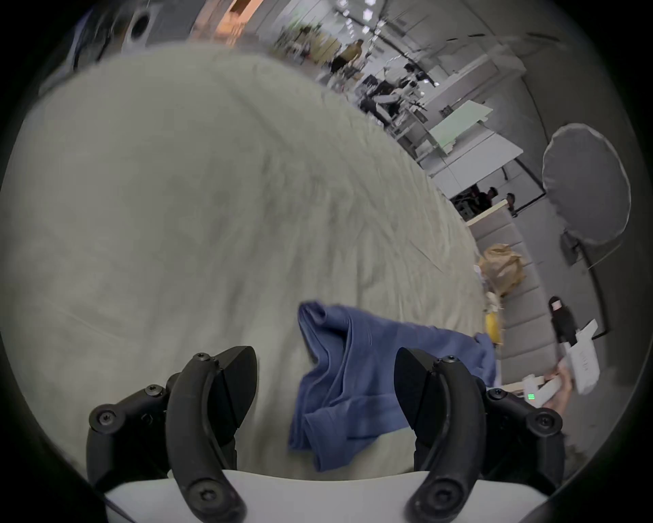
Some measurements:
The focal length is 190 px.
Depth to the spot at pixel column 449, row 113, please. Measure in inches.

137.3 inches, roughly.

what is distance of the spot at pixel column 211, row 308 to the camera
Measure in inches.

4.2 inches.

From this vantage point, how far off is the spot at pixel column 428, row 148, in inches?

132.3 inches from the camera.

